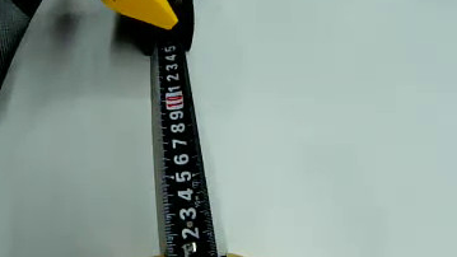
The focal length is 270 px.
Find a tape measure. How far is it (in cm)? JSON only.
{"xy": [190, 250], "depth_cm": 10.8}
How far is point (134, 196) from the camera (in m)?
0.14
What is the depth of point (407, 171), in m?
0.14
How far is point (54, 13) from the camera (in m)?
0.25
